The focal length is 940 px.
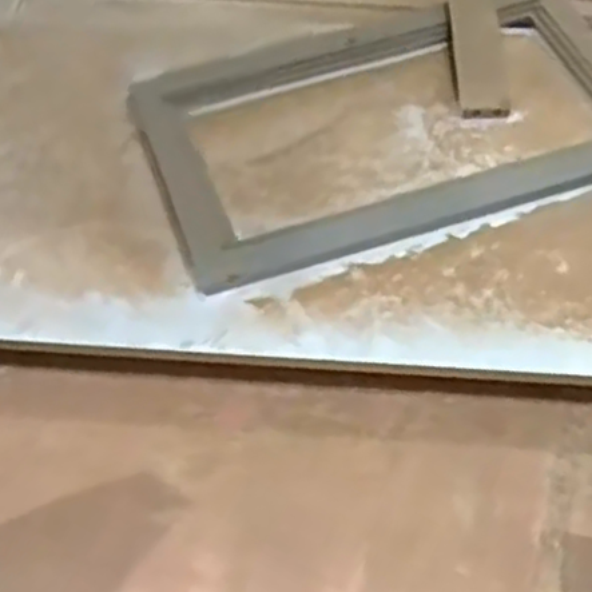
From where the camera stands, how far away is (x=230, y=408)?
0.737 m

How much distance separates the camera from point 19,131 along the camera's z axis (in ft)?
2.823

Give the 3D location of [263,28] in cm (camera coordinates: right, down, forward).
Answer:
(-3.2, -26.5, 94.5)

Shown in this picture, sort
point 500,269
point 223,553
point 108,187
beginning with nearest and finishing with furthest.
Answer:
point 223,553
point 500,269
point 108,187

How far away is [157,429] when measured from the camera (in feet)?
2.396

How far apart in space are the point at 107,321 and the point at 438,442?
26.8 centimetres

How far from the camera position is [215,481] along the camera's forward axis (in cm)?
70.0

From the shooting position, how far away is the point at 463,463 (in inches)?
27.39

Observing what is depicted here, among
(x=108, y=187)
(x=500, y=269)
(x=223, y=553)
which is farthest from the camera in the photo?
(x=108, y=187)

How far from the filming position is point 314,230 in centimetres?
77.2

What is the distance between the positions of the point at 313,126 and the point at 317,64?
88mm

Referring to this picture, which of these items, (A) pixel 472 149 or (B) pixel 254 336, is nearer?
(B) pixel 254 336

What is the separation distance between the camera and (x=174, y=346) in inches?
27.56

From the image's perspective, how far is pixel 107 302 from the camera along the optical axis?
727 mm

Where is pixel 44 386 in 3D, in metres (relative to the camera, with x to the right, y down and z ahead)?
(-0.203, 0.073, 0.753)

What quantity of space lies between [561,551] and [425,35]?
1.650 ft

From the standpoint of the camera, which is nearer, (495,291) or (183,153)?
(495,291)

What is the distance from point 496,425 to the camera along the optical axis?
71.4cm

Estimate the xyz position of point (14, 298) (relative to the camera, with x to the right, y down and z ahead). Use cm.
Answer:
(-22.2, 0.2, 73.9)

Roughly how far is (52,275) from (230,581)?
0.283m

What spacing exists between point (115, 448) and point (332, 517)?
0.587 ft

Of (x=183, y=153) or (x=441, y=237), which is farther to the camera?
(x=183, y=153)

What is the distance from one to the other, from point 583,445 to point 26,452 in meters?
0.421
